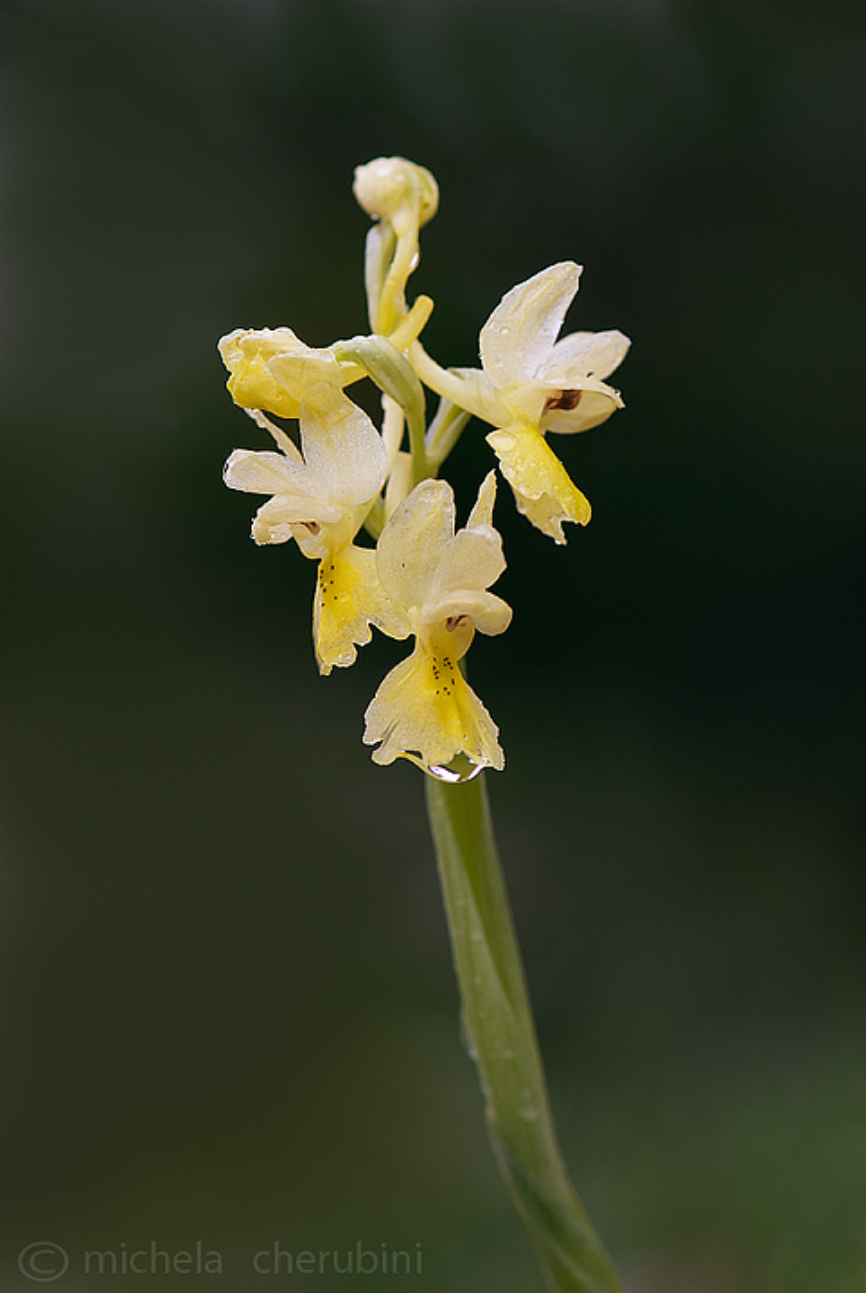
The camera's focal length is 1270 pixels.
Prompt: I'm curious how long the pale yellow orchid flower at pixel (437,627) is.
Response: 0.9 in

